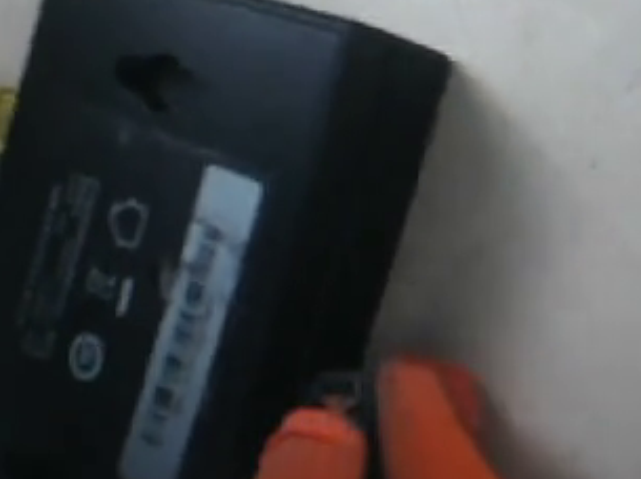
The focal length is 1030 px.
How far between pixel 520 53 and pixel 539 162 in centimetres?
1.4

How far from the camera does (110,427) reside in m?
0.131

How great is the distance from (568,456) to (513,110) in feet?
0.138

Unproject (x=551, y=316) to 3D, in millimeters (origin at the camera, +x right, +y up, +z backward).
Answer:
(28, -9, -124)

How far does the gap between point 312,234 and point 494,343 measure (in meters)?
0.028

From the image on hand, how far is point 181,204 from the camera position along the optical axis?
0.413ft

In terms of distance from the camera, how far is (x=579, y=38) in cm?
12.3

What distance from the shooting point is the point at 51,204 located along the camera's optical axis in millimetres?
139

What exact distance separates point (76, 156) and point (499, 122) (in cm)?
5.5

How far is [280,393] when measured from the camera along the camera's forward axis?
12.3cm

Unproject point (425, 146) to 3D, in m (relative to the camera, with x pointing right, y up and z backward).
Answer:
(0.014, 0.012, -0.132)

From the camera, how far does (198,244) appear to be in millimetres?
124

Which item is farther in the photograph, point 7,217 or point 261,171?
point 7,217

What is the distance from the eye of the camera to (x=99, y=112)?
0.135 meters

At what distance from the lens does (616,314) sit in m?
0.119

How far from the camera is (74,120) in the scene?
0.137 meters

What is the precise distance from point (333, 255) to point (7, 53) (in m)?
0.089

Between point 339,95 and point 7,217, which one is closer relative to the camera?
point 339,95

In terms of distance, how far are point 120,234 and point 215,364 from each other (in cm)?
2.2

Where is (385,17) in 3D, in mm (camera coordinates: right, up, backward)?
(9, 30, -139)
